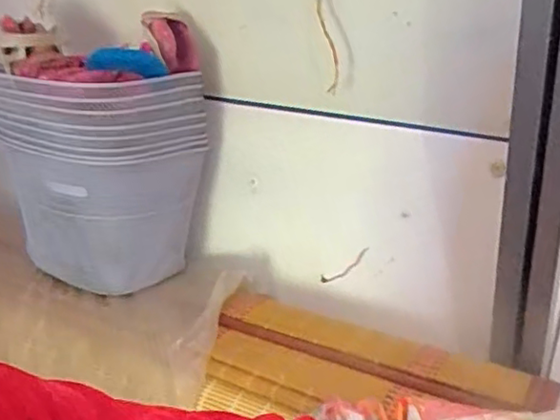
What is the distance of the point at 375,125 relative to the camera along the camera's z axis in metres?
1.036

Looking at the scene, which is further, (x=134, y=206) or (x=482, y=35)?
(x=134, y=206)

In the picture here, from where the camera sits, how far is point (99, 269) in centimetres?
111.7

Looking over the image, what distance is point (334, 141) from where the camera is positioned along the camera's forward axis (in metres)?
1.083

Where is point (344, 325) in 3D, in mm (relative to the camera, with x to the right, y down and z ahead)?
(97, 171, 983)

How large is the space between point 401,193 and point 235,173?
301mm

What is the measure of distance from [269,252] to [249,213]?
77 millimetres

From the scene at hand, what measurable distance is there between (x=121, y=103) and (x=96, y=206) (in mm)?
175

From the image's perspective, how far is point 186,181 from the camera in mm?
1100

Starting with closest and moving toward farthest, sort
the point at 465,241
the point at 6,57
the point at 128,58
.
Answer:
the point at 465,241 < the point at 128,58 < the point at 6,57

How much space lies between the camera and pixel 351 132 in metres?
1.065

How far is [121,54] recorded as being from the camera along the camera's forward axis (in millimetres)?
1017

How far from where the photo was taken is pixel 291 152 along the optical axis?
112.4 cm

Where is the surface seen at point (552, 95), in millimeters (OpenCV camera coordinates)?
(278, -116, 675)

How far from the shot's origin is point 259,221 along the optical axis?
3.783ft

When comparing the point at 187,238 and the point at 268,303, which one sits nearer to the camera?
the point at 268,303

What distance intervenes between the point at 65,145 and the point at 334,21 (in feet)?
1.484

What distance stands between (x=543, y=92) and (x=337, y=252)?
1.595 ft

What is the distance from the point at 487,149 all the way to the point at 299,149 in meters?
0.326

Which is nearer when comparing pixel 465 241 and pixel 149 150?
pixel 465 241

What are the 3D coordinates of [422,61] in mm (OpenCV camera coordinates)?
(215, -224, 1000)

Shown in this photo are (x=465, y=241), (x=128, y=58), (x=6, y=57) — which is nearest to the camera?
(x=465, y=241)

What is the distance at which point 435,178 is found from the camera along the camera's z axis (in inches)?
38.46
